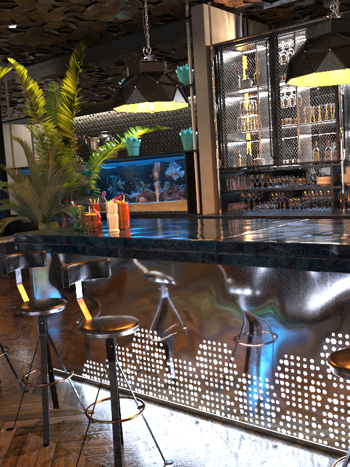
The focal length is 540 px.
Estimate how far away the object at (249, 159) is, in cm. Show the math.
Opposite edges: (248, 149), (249, 167)
True size ≈ 21.8 cm
Size in the image = sqrt((249 - 248)^2 + (167 - 149)^2) = 18 px
Depth = focal length * true size / size in the image = 540 * 21.8 / 18 = 654.0 cm
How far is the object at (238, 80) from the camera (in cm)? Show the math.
Opposite edges: (238, 72), (238, 91)
True size ≈ 23.1 cm
Size in the image = 91 - 72 = 19 px
Depth = focal length * true size / size in the image = 540 * 23.1 / 19 = 656.5 cm
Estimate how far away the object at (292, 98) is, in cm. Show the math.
Opposite edges: (292, 86), (292, 107)
True size ≈ 23.5 cm
Size in the image = 107 - 86 = 21 px
Depth = focal length * true size / size in the image = 540 * 23.5 / 21 = 604.3 cm
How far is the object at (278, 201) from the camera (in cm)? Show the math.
Opposite edges: (277, 190), (277, 210)
True size ≈ 23.2 cm
Size in the image = 210 - 190 = 20 px
Depth = focal length * true size / size in the image = 540 * 23.2 / 20 = 626.4 cm
